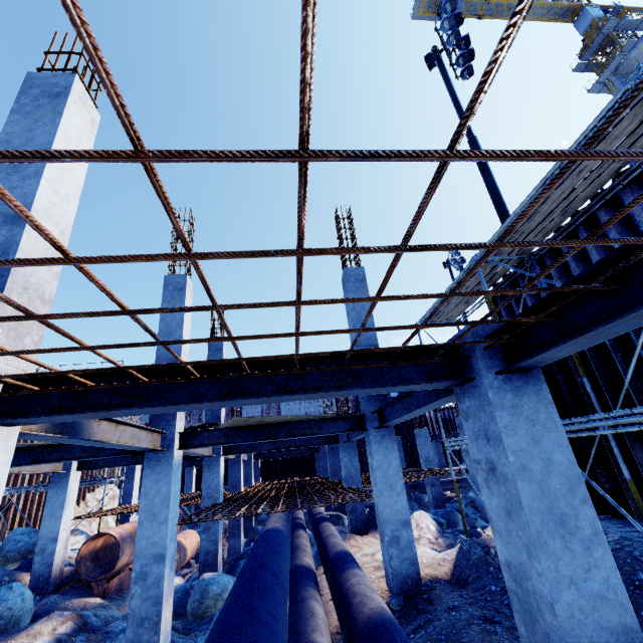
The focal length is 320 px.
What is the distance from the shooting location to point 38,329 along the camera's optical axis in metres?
3.39

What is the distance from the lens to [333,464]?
16.4m

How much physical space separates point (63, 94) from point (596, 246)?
9.24 m

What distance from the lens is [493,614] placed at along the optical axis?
5.21 m

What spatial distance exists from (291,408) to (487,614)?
1170 inches

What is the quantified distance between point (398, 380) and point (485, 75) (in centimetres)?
274

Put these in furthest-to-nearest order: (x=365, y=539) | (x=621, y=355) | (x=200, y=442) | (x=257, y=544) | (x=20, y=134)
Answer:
(x=365, y=539), (x=200, y=442), (x=621, y=355), (x=257, y=544), (x=20, y=134)

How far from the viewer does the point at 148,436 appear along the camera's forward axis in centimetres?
652

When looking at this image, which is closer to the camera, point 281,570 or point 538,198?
point 538,198

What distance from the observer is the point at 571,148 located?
505 cm

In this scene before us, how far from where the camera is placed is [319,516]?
11.0m

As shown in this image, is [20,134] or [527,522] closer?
[527,522]

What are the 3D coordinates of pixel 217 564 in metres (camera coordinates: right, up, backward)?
(-3.34, -7.80, -10.34)

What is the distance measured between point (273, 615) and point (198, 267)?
3.01 meters

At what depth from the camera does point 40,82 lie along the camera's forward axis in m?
4.20

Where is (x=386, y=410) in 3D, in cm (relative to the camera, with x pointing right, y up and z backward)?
(142, -195, -705)

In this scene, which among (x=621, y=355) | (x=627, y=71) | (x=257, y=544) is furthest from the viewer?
(x=627, y=71)

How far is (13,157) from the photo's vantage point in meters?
0.82

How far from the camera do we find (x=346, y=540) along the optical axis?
1021cm

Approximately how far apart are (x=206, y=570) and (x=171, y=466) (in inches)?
230

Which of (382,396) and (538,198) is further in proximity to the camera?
(382,396)

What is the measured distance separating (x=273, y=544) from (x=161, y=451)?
11.7 feet

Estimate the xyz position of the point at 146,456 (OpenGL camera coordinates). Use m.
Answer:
(-3.80, -2.93, -6.98)
